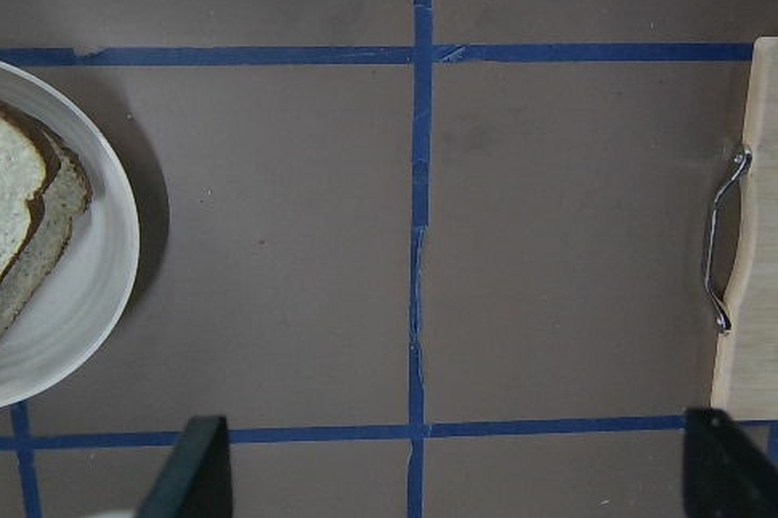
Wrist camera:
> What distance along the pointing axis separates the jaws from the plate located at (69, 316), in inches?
10.2 in or so.
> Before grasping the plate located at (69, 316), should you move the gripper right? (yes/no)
No.
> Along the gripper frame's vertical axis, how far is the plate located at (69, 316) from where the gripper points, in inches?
The gripper should go 2.4 in down.
